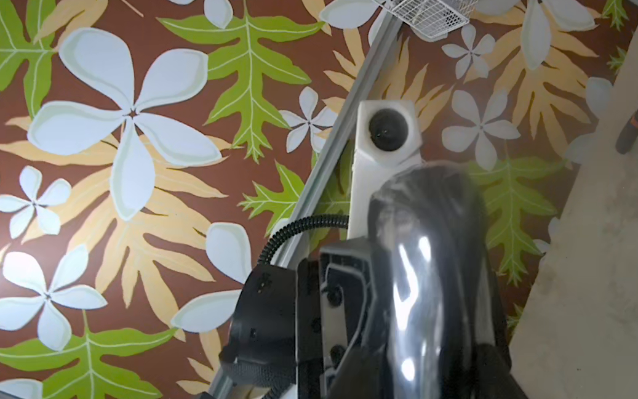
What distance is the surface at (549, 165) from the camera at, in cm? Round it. ~70 cm
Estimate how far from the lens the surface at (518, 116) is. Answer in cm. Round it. ~69 cm
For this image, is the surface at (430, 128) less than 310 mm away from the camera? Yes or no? no
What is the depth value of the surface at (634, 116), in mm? ~515 mm
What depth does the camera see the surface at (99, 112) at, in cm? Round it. ~71 cm
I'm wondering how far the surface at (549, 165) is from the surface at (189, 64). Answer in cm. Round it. ~64 cm
